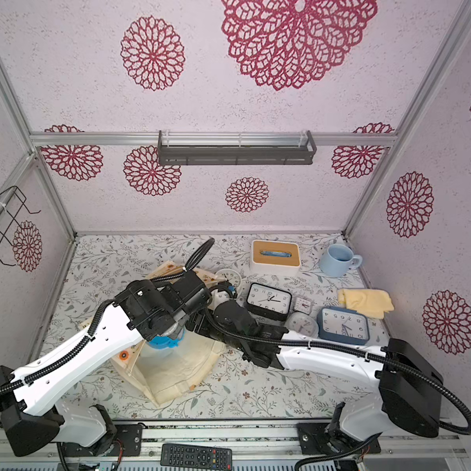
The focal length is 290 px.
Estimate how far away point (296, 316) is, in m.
0.963
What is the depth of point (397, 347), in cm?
46.0
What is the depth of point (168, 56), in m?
0.782
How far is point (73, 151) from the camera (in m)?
0.986
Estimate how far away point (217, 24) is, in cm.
72.8
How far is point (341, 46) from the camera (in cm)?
76.8
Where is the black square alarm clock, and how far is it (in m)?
(270, 302), 0.997 m
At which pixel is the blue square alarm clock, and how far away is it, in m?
(350, 327), 0.931 m
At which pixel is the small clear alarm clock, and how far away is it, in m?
(302, 305), 0.991 m
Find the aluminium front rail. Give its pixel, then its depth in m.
(205, 444), 0.759 m
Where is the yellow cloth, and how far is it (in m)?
(372, 302), 0.994 m
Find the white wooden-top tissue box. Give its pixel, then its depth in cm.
(268, 258), 110.2 cm
